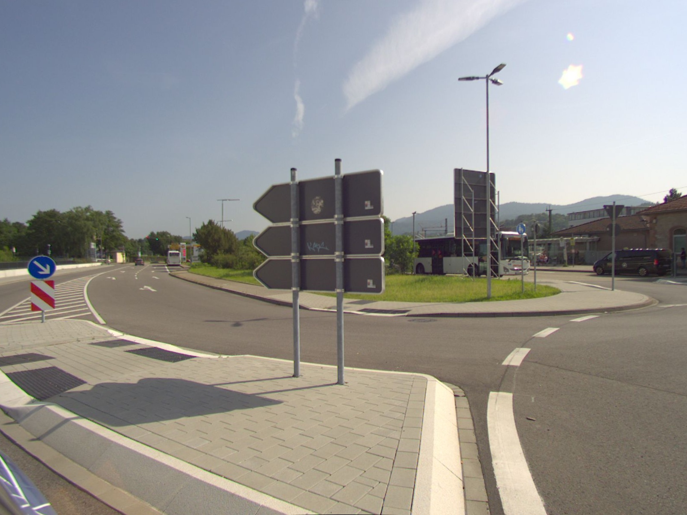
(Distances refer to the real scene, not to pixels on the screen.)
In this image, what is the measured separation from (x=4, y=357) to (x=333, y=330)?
6.62m

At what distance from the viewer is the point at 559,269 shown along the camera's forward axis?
4333 centimetres

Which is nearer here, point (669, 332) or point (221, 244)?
point (669, 332)

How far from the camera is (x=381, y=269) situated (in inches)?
182

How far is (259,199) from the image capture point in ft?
18.6

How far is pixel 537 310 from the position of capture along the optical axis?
12972mm

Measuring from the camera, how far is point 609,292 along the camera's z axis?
1883cm

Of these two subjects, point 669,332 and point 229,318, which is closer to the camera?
point 669,332

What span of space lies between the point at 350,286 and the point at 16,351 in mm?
6857

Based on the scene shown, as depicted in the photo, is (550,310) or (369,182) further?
(550,310)

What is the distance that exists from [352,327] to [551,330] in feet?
15.9

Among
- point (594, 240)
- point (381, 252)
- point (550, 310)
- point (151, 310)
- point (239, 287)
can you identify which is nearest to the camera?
point (381, 252)

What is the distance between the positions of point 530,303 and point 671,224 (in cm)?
2820

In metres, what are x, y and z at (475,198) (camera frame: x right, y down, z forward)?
(7.17, -3.12, 23.23)

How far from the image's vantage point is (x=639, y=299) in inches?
624

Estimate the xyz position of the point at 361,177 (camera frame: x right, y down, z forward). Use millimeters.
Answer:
(201, -872, 4785)

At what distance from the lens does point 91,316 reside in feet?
47.0

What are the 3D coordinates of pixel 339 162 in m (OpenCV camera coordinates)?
(-0.04, -1.05, 4.84)

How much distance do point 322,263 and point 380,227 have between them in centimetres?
89

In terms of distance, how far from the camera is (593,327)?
10.3 m

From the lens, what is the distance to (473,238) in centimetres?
2191

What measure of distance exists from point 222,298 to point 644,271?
2776cm

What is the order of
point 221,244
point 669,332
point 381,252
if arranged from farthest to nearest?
1. point 221,244
2. point 669,332
3. point 381,252
